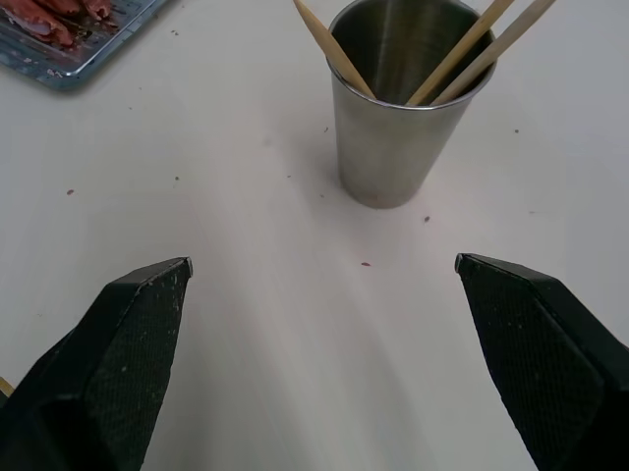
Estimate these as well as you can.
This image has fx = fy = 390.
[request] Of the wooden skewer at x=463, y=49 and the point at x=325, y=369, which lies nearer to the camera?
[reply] The wooden skewer at x=463, y=49.
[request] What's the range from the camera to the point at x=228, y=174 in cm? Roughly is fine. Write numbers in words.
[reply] Twenty-three centimetres.
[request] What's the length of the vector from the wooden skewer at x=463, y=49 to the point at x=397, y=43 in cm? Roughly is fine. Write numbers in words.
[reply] Four centimetres.
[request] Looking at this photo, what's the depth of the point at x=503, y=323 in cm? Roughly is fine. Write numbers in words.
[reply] Eight centimetres.
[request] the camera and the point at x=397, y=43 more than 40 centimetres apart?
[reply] No.
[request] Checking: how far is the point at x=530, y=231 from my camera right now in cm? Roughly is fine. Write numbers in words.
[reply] Twenty centimetres.
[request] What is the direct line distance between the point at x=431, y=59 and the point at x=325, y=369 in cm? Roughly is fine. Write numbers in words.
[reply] Fifteen centimetres.
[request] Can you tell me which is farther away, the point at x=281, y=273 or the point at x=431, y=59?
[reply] The point at x=281, y=273.
